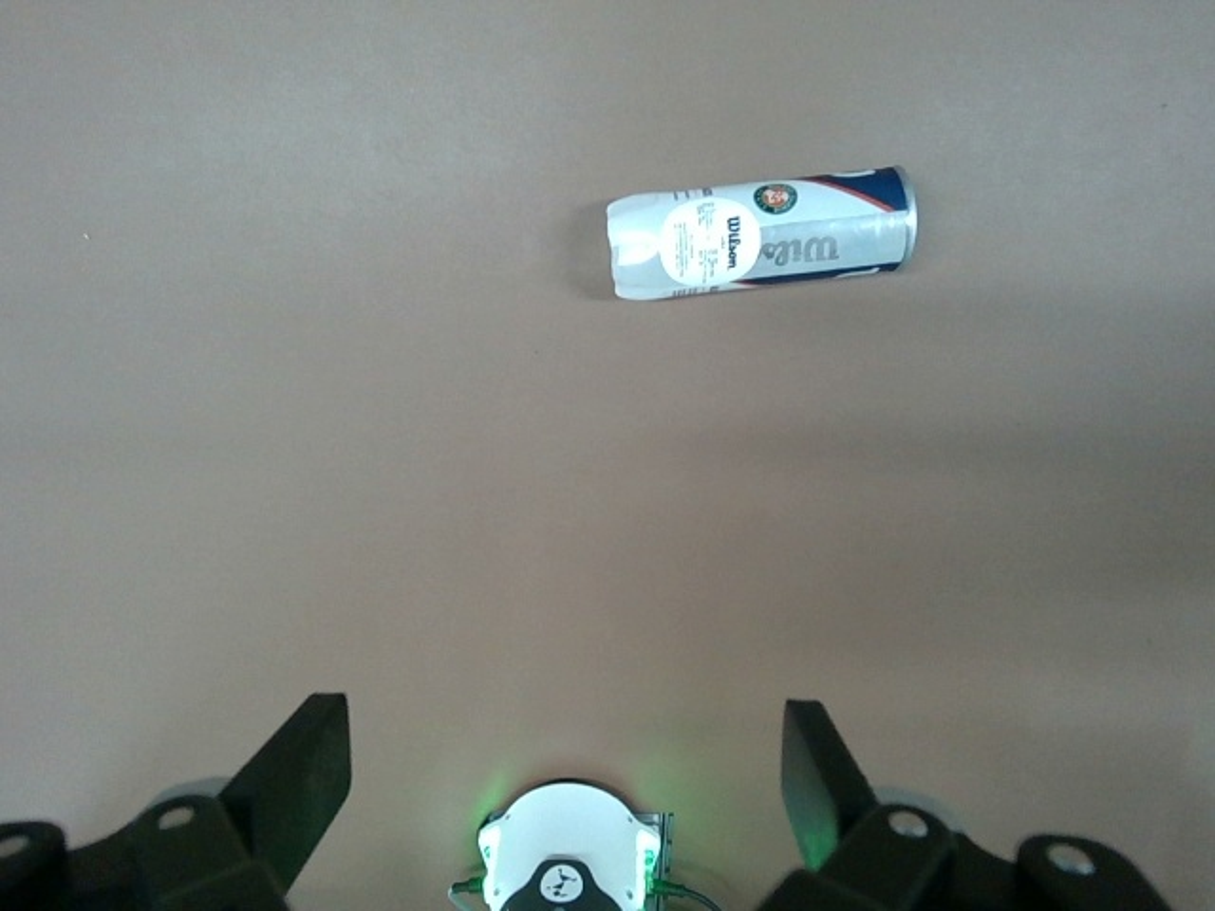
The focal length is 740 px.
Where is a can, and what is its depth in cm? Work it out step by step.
Location: (828, 226)
Edge pixels: (612, 250), (915, 217)
Size in pixels = √((915 - 612)² + (250 - 217)²) = 305 px
Real size ≈ 21.3 cm
Depth = focal length · real size / size in pixels = 740 · 21.3 / 305 = 51.7 cm
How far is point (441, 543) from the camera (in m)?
0.665
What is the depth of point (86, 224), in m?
0.576
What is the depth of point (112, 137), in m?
0.556
